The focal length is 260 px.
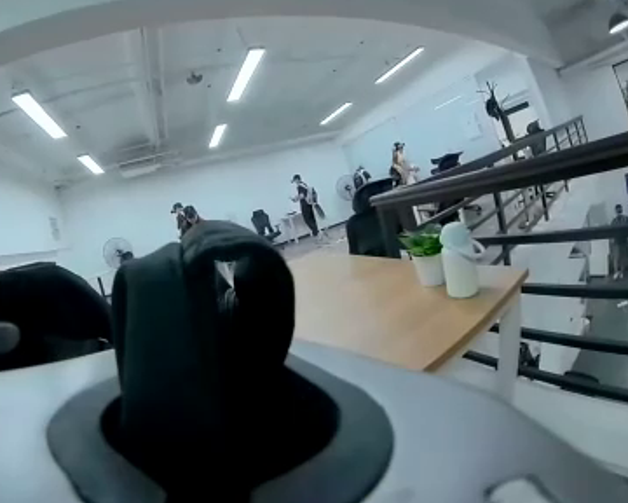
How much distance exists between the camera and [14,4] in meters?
0.311

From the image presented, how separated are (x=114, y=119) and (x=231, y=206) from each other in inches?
124.22

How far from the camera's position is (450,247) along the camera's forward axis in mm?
698

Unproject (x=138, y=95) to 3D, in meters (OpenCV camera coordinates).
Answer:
(-2.576, -2.389, 2.934)

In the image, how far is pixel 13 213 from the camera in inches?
101.14

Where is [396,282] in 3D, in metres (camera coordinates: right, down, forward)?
(0.286, 0.107, 0.956)

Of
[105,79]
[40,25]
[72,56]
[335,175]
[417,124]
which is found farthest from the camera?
[335,175]

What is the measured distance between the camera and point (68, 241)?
13.519 ft

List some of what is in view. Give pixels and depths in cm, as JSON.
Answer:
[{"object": "table", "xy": [391, 311], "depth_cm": 76.7}]

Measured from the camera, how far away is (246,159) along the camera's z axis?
575.5cm

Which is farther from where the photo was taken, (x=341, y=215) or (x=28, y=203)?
(x=341, y=215)

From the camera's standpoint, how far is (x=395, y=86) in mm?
5541

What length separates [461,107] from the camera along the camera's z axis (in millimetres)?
4887

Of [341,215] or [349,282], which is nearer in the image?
[349,282]

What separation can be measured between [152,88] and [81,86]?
110.6cm

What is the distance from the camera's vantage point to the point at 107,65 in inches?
80.08

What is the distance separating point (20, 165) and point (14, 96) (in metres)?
3.018

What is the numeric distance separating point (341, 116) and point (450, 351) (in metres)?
6.693
